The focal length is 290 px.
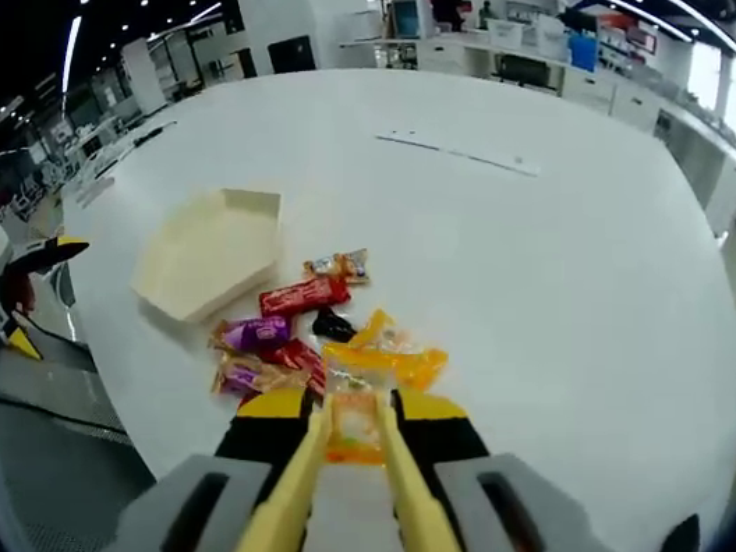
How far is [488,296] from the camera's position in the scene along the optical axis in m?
0.26

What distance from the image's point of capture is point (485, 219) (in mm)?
328

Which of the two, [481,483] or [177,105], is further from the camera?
[177,105]

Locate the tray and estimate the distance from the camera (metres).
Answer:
(207, 254), 0.332 metres

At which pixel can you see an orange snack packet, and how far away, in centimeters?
[357, 428], 12.3 centimeters

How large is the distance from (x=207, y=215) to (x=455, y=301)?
35.2cm

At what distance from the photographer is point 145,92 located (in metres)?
3.64

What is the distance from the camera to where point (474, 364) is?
22.1 centimetres

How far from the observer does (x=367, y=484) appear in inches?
6.69

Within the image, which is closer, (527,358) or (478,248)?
(527,358)

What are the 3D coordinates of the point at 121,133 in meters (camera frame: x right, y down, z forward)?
(-4.483, -2.563, 3.446)

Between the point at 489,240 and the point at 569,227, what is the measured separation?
122 millimetres

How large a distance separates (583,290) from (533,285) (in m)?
0.06

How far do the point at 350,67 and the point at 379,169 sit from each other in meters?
3.00

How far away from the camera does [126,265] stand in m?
0.35

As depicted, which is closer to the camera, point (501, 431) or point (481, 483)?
point (481, 483)

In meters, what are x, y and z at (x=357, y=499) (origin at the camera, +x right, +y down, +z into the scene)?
(-0.005, 0.158, 0.163)

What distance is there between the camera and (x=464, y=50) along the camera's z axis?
5.431 ft

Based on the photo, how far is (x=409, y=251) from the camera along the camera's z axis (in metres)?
0.31
